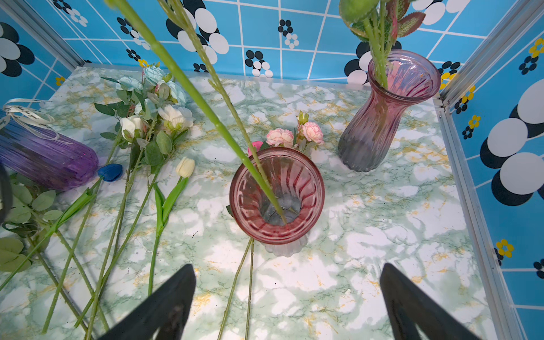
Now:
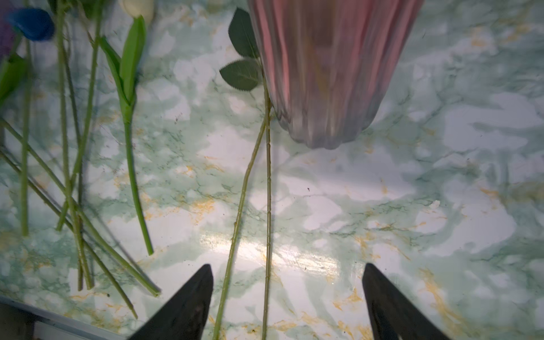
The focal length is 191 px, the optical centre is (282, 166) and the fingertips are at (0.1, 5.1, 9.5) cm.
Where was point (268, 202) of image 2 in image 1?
[249, 294]
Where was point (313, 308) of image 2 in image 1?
out of view
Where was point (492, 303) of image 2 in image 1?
out of view
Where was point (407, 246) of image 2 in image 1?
[336, 323]
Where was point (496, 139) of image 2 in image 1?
[372, 251]
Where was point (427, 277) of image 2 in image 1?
out of view
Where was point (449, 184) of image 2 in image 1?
[353, 278]
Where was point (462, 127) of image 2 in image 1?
[355, 244]
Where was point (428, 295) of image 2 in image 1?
out of view
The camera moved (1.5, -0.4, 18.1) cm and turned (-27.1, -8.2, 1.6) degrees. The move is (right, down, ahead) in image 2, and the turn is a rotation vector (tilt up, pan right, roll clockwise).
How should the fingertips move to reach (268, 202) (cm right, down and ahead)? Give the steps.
Match in image 1: (249, 294)
Lens distortion: small, but non-square pixels can throw off triangulation
Estimated depth ≈ 22.2 cm
Right of the camera ≈ -1.6 cm
Down from the camera ≈ 3.9 cm
Offset = (right, down, depth) − fingertips = (-1.6, 3.9, 22.2) − (0.1, 5.1, 9.5) = (-1.7, -1.2, 12.7) cm
Between the fingers? no
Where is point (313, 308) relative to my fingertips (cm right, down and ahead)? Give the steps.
Match in image 1: out of view, so can't triangulate
Estimated depth ≈ 21.4 cm
Right of the camera ≈ 3.5 cm
Down from the camera ≈ 15.0 cm
Offset = (right, down, depth) − fingertips = (3.5, 15.0, 21.4) − (0.1, 5.1, 9.5) = (3.4, 9.9, 11.9) cm
Between the fingers? no
